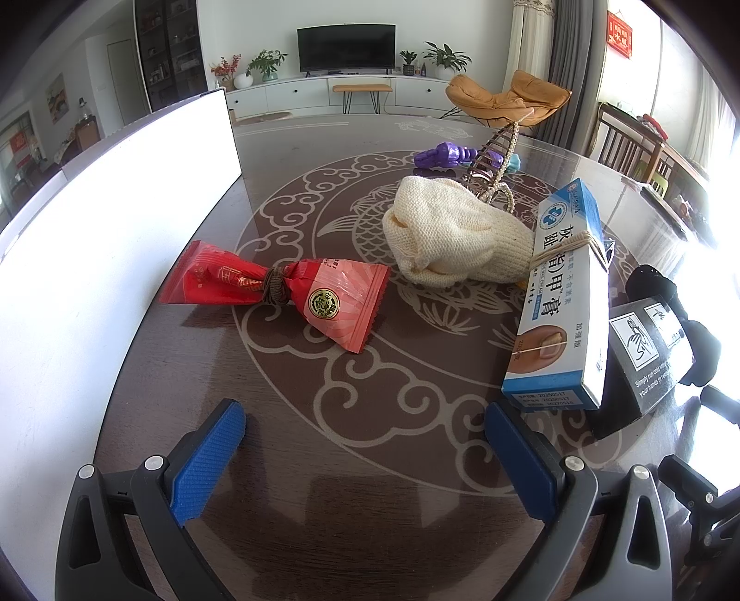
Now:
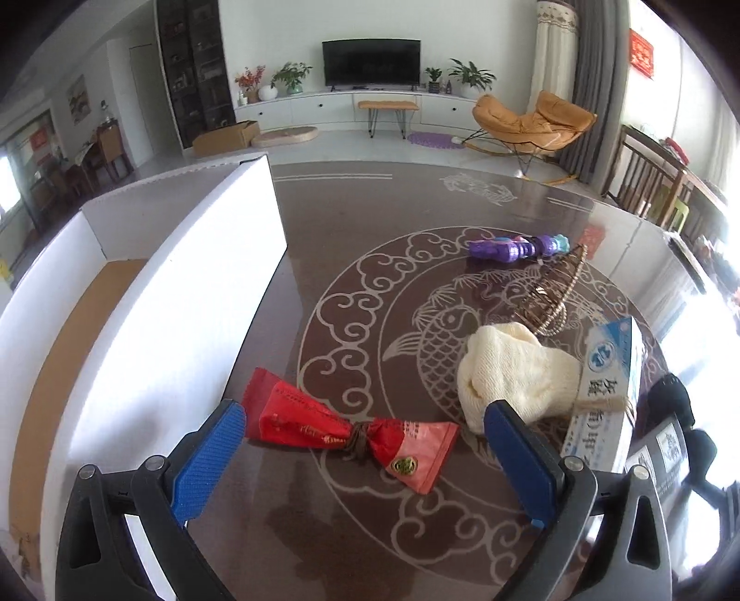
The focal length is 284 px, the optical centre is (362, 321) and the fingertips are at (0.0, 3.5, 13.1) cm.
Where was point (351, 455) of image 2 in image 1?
[275, 311]
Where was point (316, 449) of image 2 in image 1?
[238, 307]
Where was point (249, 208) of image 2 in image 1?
[201, 131]
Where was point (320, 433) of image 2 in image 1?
[234, 273]
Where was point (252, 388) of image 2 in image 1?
[185, 258]
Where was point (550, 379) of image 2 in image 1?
[490, 222]
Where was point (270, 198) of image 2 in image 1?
[225, 128]
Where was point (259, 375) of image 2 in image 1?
[194, 246]
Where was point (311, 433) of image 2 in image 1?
[227, 275]
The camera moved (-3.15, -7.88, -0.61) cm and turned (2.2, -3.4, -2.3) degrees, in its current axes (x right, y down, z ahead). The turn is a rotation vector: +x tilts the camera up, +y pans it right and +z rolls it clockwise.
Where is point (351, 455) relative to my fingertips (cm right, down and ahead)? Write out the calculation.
In image 1: (275, 311)
Lens distortion: too large to triangulate
Depth ≈ 15.0 cm
Right of the camera ≈ -0.6 cm
Down from the camera ≈ 7.7 cm
From the fingertips = (right, down, depth) − fingertips = (-0.6, 7.7, 15.0) − (0.0, 3.5, 13.1) = (-0.6, 4.2, 1.9) cm
Between the fingers? no
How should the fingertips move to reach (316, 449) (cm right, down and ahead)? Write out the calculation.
In image 1: (238, 307)
Lens distortion: too large to triangulate
Depth ≈ 15.8 cm
Right of the camera ≈ -2.8 cm
Down from the camera ≈ 7.8 cm
From the fingertips = (right, down, depth) − fingertips = (-2.8, 7.8, 15.8) − (0.0, 3.5, 13.1) = (-2.8, 4.3, 2.7) cm
Between the fingers? no
